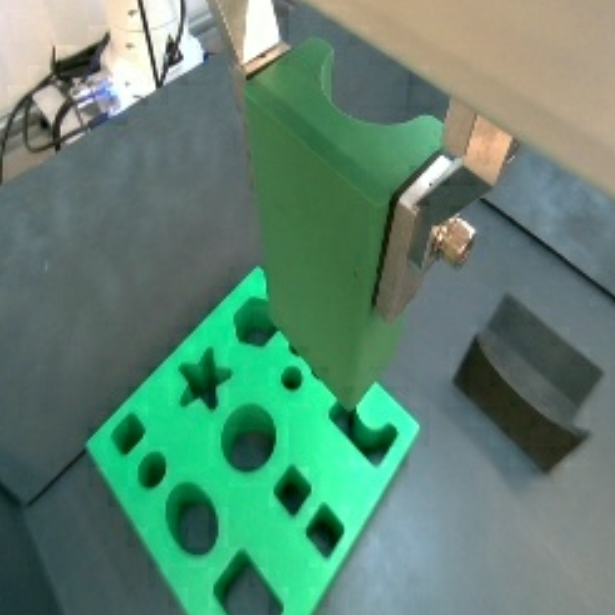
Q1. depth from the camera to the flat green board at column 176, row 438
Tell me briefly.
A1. It's 37.2 centimeters away.

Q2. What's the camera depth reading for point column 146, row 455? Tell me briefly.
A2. It's roughly 36.4 centimeters from the lens.

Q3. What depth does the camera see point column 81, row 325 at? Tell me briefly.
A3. Looks like 40.0 centimeters.

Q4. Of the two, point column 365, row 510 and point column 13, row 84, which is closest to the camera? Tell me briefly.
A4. point column 365, row 510

